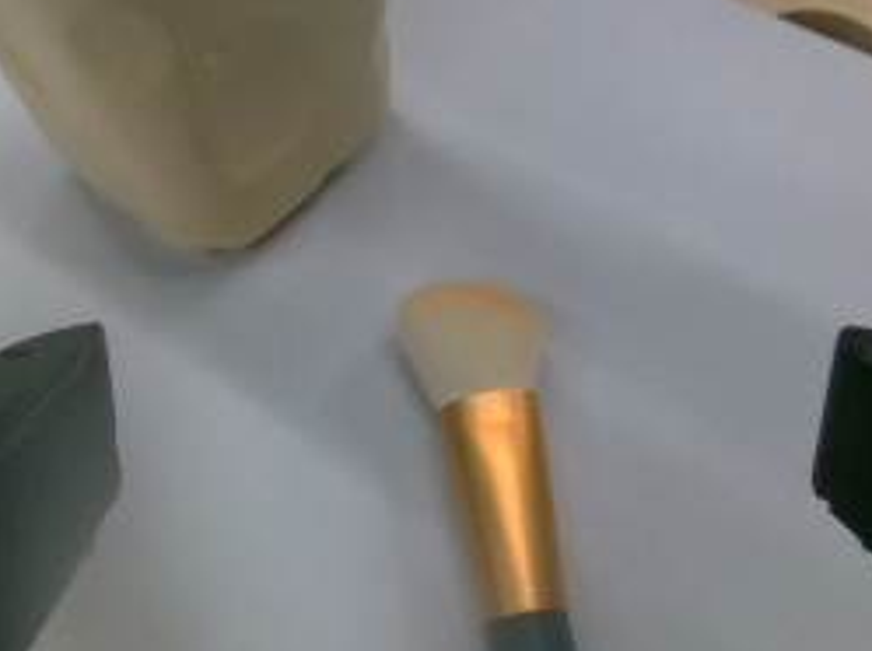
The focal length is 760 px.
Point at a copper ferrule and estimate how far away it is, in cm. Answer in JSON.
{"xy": [495, 428], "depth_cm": 16.3}
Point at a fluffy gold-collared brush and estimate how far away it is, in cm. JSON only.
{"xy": [474, 330], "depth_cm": 17.2}
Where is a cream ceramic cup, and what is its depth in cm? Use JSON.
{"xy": [169, 1], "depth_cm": 13.5}
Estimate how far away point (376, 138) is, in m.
0.23
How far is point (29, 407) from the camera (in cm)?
7.3
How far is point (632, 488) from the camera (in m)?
0.17
